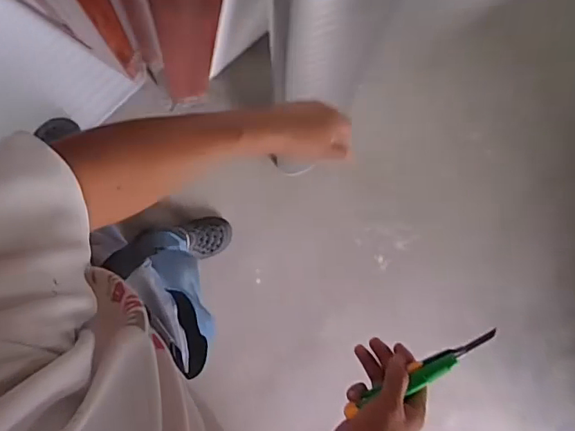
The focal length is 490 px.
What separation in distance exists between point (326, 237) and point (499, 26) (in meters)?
0.767

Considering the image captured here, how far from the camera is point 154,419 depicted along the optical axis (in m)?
0.206

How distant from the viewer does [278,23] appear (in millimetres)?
692

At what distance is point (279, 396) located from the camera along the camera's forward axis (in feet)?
5.377

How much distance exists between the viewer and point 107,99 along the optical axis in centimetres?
158.5

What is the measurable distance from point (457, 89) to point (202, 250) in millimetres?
914

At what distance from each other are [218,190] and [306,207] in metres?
0.307

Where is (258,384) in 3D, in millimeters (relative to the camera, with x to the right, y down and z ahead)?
(-103, 566, 1651)

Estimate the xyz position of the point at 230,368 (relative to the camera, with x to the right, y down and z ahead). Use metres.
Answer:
(-0.199, 0.521, 1.660)

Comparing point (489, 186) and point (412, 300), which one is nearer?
point (412, 300)

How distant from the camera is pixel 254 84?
1.483m

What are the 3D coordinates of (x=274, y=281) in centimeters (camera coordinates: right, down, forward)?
(-5.2, 22.9, 170.8)

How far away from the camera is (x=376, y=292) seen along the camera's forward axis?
163.5cm

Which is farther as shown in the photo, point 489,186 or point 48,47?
point 489,186

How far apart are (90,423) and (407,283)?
4.972 ft

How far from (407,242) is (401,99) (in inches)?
18.09

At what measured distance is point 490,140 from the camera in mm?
1679

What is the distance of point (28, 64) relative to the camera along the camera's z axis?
1.531 m

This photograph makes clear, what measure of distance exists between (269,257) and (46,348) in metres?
1.545

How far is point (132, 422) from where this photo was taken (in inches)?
7.50
